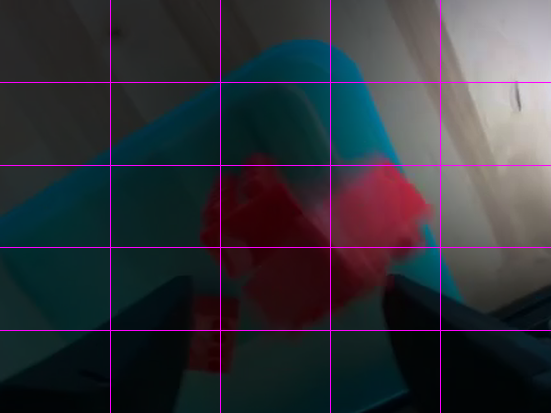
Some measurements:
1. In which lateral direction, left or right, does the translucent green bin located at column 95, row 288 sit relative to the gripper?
Left
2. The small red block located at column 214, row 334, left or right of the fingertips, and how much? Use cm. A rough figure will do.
Left 3 cm
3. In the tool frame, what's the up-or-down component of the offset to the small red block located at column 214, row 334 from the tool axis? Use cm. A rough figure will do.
Down 6 cm
